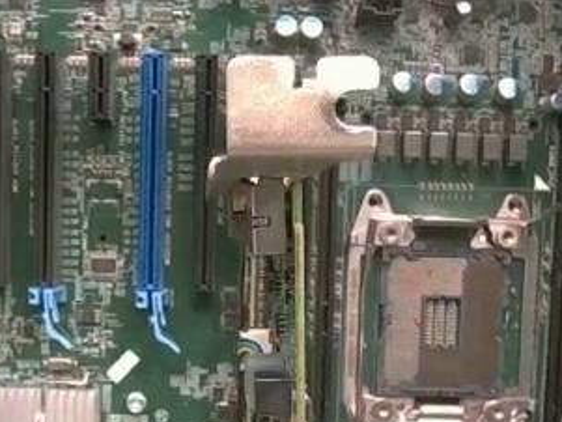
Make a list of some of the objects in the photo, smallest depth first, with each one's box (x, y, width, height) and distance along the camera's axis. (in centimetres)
black memory slot: [88, 50, 28, 75], 27.9 cm
black memory slot: [194, 54, 26, 239], 28.1 cm
black memory slot: [34, 52, 28, 232], 28.2 cm
blue PCIe slot: [134, 50, 47, 303], 28.3 cm
metal CPU socket: [377, 250, 131, 148], 29.3 cm

